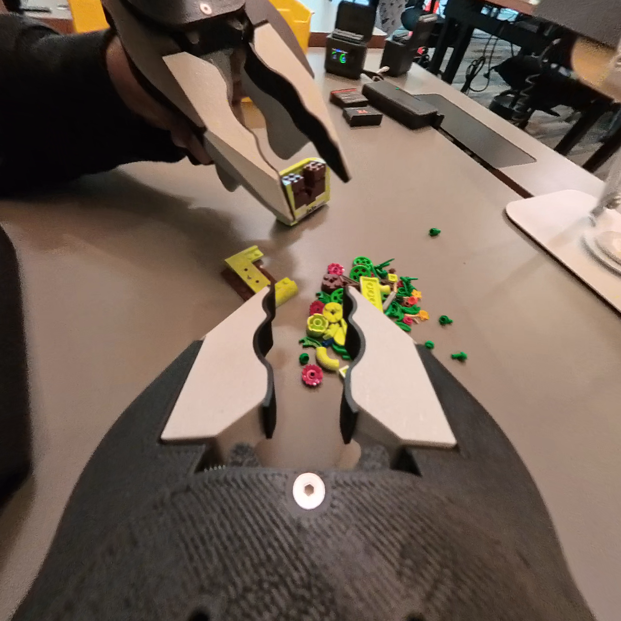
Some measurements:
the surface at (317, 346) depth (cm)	19.5
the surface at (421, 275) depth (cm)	25.1
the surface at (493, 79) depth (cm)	283.2
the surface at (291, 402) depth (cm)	17.4
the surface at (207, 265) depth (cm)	23.0
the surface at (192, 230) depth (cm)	25.1
